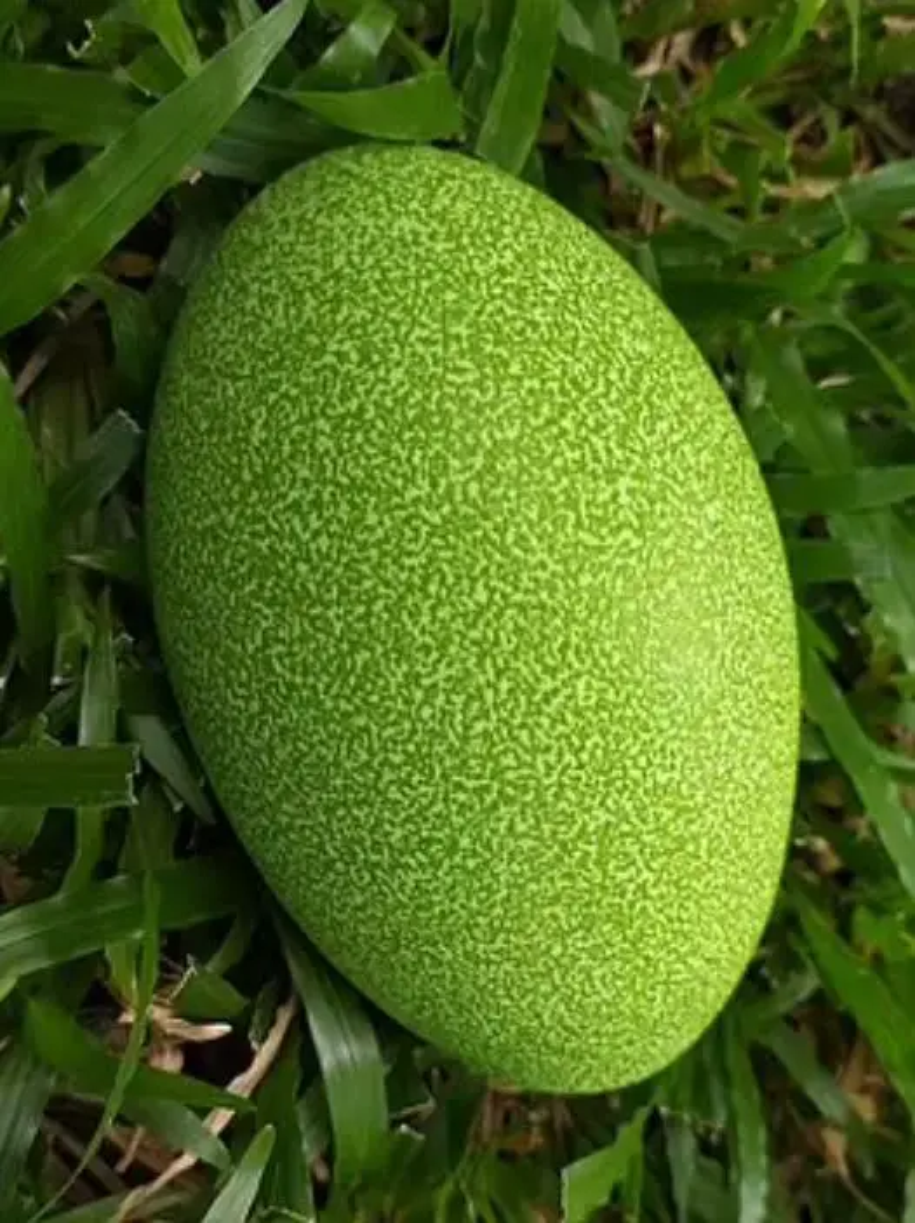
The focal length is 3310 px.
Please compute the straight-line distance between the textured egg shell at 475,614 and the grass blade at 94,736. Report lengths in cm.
5.9 centimeters.

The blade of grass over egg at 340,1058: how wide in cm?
0.9 centimeters.

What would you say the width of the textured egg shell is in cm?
8.3 centimeters.

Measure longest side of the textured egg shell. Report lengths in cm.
13.0 centimeters.

